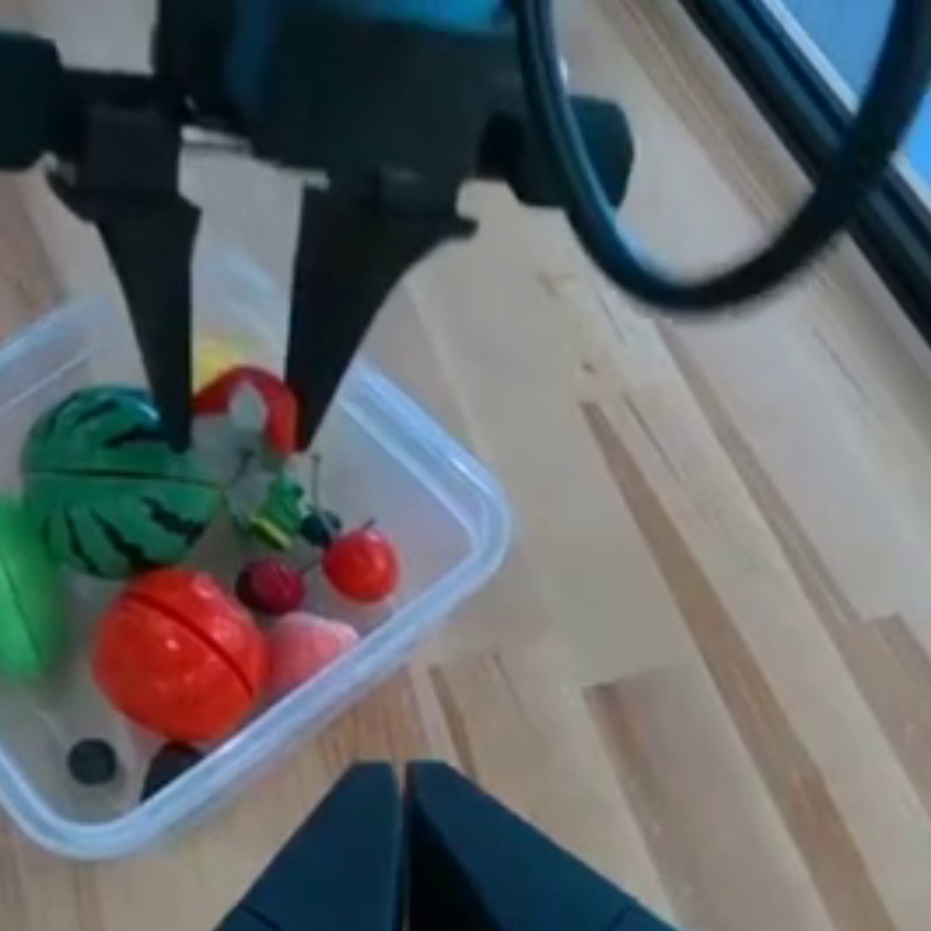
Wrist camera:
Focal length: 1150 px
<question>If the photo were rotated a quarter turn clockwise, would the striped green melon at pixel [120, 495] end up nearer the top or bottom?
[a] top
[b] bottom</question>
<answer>a</answer>
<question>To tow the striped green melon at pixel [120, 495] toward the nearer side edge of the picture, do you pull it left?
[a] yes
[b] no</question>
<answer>a</answer>
